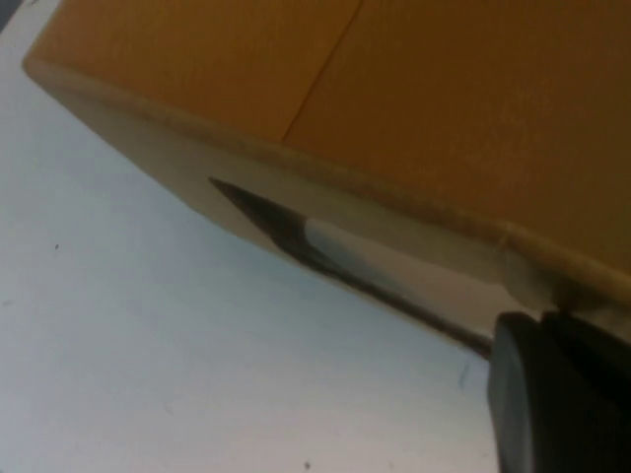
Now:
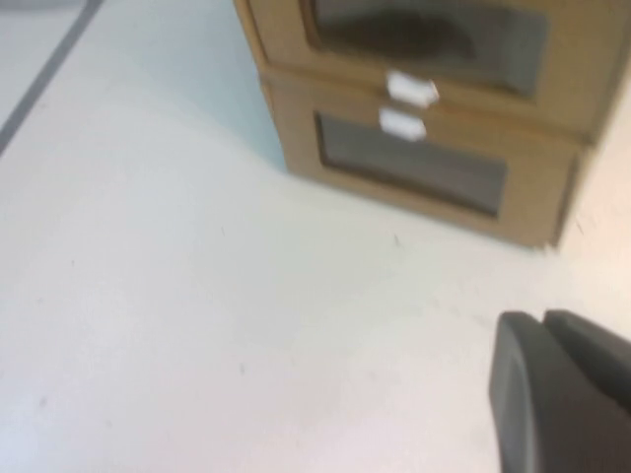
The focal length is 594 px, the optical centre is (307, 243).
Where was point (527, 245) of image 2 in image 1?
out of view
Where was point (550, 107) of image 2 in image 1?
out of view
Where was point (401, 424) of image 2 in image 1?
out of view
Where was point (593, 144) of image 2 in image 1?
out of view
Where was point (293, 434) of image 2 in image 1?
out of view
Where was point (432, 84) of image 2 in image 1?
out of view
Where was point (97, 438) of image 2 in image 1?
out of view
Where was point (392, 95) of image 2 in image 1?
out of view
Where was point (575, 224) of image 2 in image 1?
out of view
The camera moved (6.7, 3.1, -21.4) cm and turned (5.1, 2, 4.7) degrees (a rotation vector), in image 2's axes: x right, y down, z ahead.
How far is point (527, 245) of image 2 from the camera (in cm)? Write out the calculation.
In image 1: out of view, so can't triangulate
Estimated depth ≈ 54.4 cm
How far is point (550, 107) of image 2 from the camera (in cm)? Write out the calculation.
In image 1: out of view, so can't triangulate
Estimated depth ≈ 39.4 cm
